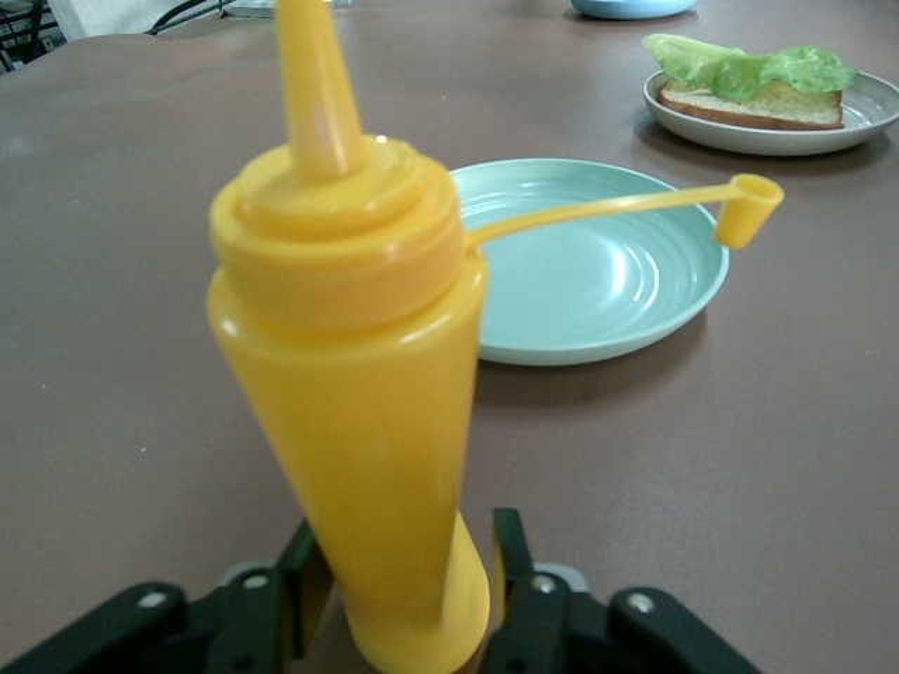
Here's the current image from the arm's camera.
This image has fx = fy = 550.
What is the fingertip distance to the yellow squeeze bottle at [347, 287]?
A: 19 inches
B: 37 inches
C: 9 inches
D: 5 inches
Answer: D: 5 inches
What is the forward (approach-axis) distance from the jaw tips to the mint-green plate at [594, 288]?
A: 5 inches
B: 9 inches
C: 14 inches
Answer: A: 5 inches
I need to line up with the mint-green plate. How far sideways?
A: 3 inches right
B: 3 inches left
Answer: A: 3 inches right
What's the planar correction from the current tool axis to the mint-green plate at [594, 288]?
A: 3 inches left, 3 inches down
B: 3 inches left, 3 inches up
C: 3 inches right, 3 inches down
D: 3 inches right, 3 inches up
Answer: D: 3 inches right, 3 inches up
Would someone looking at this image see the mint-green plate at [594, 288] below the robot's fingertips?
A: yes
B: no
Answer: B: no
